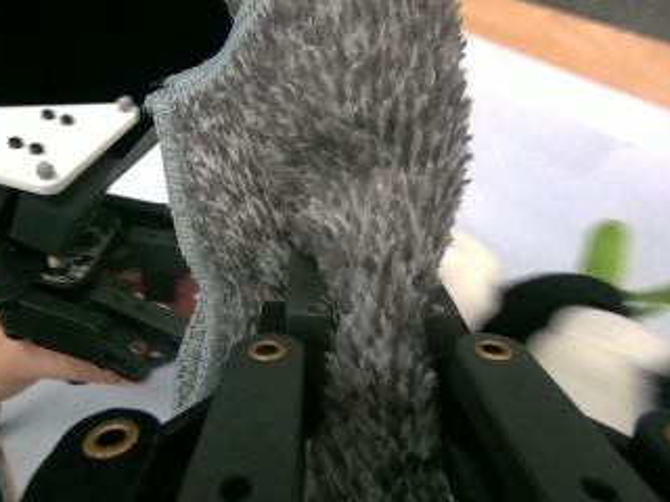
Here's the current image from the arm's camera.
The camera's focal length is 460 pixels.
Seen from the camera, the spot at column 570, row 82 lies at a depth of 33.9cm.
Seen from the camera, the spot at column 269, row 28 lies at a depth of 10.5cm.
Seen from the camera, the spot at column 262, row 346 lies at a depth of 7.4cm.
